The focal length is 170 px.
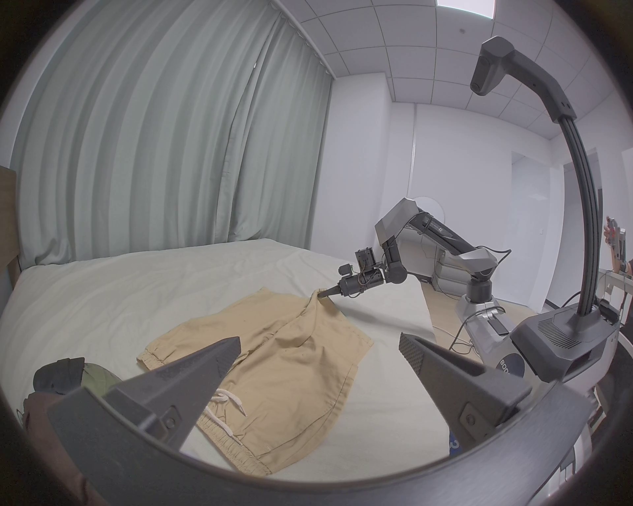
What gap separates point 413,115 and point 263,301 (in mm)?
3237

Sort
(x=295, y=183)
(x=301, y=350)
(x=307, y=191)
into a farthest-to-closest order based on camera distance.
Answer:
(x=307, y=191) → (x=295, y=183) → (x=301, y=350)

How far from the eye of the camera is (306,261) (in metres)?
1.125

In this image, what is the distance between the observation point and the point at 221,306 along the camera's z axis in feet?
1.546

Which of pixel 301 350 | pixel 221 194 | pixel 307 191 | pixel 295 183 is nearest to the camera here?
pixel 301 350

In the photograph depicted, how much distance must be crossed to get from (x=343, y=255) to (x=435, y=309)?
130.8cm

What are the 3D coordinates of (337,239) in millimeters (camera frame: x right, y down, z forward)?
(280, -186, 2227)

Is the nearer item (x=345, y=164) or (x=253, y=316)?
(x=253, y=316)

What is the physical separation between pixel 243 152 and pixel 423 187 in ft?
7.890

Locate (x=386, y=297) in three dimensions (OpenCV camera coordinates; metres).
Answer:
(0.314, 0.200, 0.720)

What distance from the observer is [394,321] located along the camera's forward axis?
1.795 feet

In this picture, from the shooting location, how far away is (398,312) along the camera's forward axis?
1.994 feet

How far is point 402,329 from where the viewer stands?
49.5 cm

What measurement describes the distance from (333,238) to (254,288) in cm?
170.9

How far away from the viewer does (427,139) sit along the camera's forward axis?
78.90 inches

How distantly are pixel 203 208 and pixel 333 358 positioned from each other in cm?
130.3

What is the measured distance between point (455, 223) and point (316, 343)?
8.992 ft

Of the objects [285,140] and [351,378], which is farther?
[285,140]

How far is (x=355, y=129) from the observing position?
1.879 m

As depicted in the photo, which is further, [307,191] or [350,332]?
[307,191]

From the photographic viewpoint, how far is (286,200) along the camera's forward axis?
187.5 cm

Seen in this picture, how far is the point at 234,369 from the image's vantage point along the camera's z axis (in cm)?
25.3

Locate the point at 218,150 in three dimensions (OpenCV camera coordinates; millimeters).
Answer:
(-723, -761, 1040)
